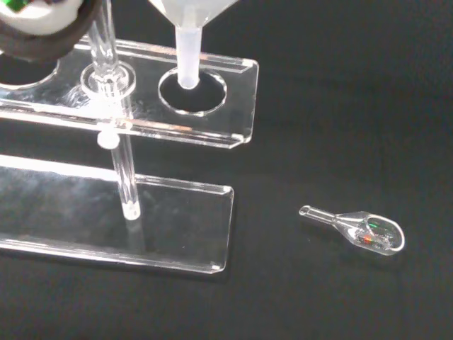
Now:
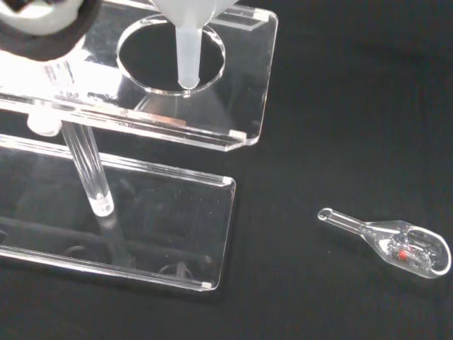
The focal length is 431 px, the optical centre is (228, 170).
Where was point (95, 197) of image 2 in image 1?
[126, 203]
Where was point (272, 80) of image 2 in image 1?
[257, 111]
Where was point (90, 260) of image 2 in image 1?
[123, 253]
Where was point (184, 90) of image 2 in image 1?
[199, 111]
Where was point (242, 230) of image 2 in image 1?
[240, 226]
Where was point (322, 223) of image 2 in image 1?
[302, 218]
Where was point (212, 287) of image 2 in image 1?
[220, 268]
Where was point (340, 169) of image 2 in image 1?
[315, 177]
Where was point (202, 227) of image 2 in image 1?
[209, 225]
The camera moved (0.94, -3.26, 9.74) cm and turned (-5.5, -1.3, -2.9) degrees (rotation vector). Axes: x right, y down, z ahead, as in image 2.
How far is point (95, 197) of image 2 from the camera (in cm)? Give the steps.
Match in image 1: (126, 203)
Lens distortion: small
With the camera's turn undone = (126, 203) rotated by (5.5, 1.3, 2.9) degrees = (136, 157)
Parallax in x = 136 - 95 = 41 px
Pixels from centre = 136 - 228 = -92 px
Depth = (focal length · move right - pixels from centre · move ahead) / parallax = (431 · 0.94 - (-92) · 9.74) / 41 = (405.14 - (-896.08)) / 41 = 1301.22 / 41 = 31.7 cm
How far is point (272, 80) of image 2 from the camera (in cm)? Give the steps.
Match in image 1: (257, 111)
Lens distortion: small
With the camera's turn undone = (257, 111) rotated by (5.5, 1.3, 2.9) degrees = (272, 70)
Parallax in y = 70 - 80 = -10 px
Pixels from centre = 70 - 170 = -100 px
Depth = (focal length · move down - pixels from centre · move ahead) / parallax = (431 · (-3.26) - (-100) · 9.74) / (-10) = (-1405.06 - (-974)) / (-10) = -431.06 / (-10) = 43.1 cm
